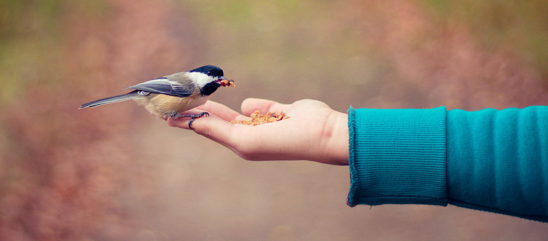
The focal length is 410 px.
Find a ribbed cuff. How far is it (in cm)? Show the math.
Pixel: (397, 156)
Edges: (349, 149), (444, 163)
Span in pixels = √((444 - 349)² + (163 - 149)²) = 96 px
Actual span ≈ 8.2 cm
Depth = focal length · actual span / span in pixels = 410 · 8.2 / 96 = 35.0 cm
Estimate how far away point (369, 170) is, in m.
0.35
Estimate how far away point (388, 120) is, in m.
0.36
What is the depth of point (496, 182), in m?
0.33
